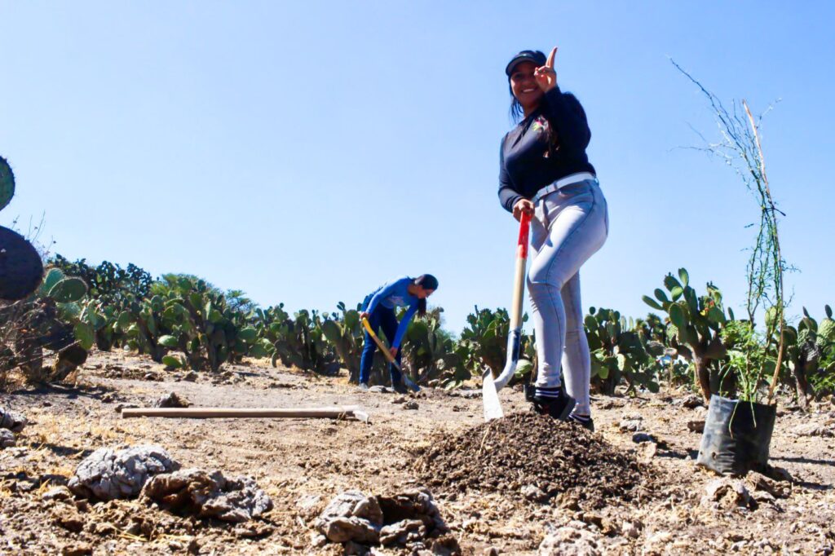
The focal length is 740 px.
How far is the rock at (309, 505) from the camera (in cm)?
233.6
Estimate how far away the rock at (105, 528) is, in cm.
202.3
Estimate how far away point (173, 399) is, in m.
4.863
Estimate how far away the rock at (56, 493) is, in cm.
221.7
